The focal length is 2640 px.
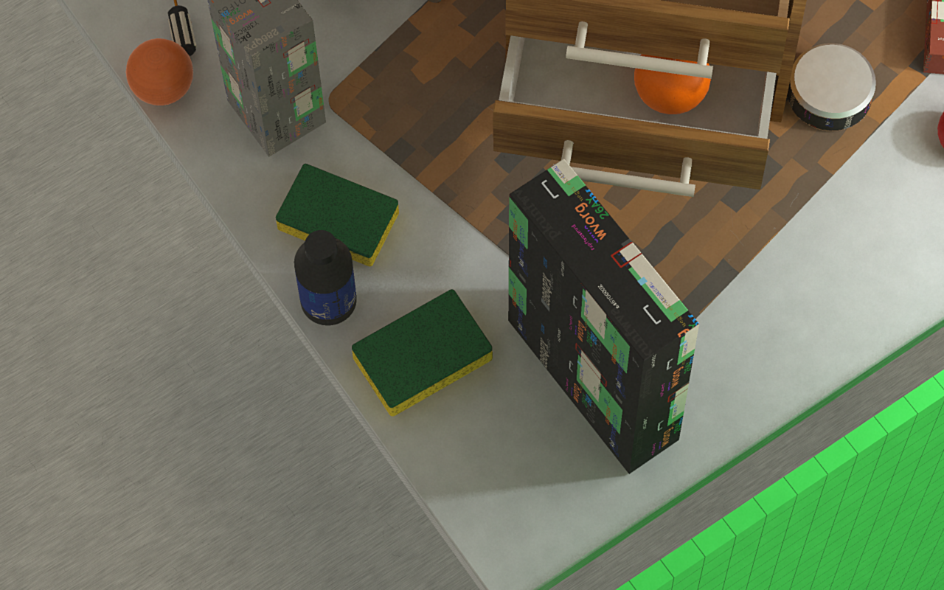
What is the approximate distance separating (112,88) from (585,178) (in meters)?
1.451

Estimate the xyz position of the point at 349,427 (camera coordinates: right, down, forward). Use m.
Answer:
(-0.159, 0.173, 3.449)

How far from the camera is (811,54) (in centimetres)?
263.1

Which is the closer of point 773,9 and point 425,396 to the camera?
point 773,9

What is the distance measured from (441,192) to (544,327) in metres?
0.230

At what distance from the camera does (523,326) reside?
2.514 metres

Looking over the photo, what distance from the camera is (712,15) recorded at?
2.267 meters

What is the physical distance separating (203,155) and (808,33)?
0.623 meters

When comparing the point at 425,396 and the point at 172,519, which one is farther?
the point at 172,519

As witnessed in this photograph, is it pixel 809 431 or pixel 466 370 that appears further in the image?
pixel 809 431

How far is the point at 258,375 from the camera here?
348.0cm

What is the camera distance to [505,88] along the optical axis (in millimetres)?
2361

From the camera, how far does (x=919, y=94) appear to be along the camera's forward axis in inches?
104.45

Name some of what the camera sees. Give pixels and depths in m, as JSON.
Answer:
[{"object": "box", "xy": [269, 68], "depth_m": 2.484}, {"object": "screwdriver", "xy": [181, 28], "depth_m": 2.668}]

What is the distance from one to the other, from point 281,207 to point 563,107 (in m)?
0.323

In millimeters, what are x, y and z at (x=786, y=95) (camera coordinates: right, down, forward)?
(308, -195, 2588)

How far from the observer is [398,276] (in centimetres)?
257.7

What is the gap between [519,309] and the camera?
2.492 metres
